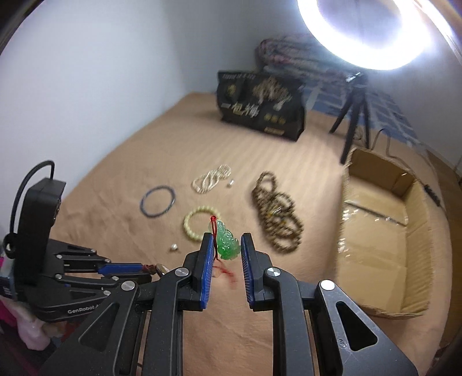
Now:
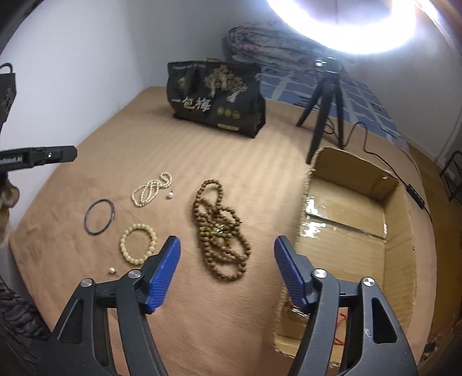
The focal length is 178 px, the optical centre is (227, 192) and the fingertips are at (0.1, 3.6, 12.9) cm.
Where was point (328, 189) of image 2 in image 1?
[359, 183]
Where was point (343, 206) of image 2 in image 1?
[372, 198]
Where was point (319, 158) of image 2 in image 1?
[353, 157]
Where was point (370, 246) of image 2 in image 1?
[394, 230]
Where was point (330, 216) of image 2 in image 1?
[362, 205]
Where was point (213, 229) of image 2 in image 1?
[272, 210]
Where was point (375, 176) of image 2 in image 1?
[396, 174]
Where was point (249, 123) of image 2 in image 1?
[292, 129]
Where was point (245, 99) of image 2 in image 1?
[290, 108]
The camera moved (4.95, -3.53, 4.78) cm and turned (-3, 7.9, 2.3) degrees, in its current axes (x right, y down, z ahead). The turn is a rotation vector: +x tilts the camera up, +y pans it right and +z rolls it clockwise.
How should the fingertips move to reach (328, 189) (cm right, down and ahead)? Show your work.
In image 1: (359, 183)
Lens distortion: too large to triangulate
Estimated depth ≈ 25.1 cm
Right of the camera ≈ 16.0 cm
Down from the camera ≈ -0.5 cm
From the fingertips = (right, down, depth) − fingertips = (16.0, -0.5, 25.1) − (0.1, 3.6, 12.9) = (15.9, -4.1, 12.2) cm
Between the fingers? no
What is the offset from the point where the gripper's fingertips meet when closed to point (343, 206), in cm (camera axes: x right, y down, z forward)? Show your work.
In image 1: (372, 198)
Lens distortion: too large to triangulate
Estimated depth ≈ 23.0 cm
Right of the camera ≈ 17.8 cm
Down from the camera ≈ 2.2 cm
From the fingertips = (right, down, depth) − fingertips = (17.8, 2.2, 23.0) − (0.1, 3.6, 12.9) = (17.7, -1.4, 10.1) cm
Between the fingers? no
